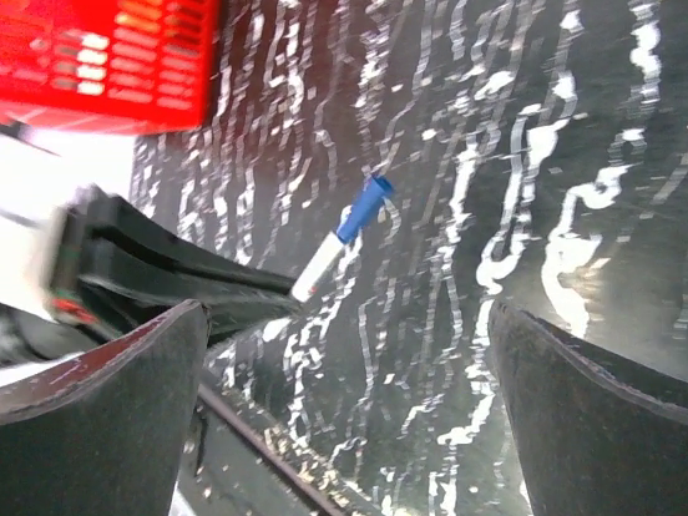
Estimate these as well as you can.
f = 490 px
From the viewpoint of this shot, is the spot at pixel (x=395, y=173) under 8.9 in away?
No
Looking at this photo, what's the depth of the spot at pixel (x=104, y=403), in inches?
It's 3.5 in away.
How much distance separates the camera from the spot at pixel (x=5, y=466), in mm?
It's roughly 64 mm from the lens.
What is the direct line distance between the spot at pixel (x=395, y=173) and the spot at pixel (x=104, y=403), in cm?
The distance is about 27.6 cm.
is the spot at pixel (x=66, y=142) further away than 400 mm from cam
Yes
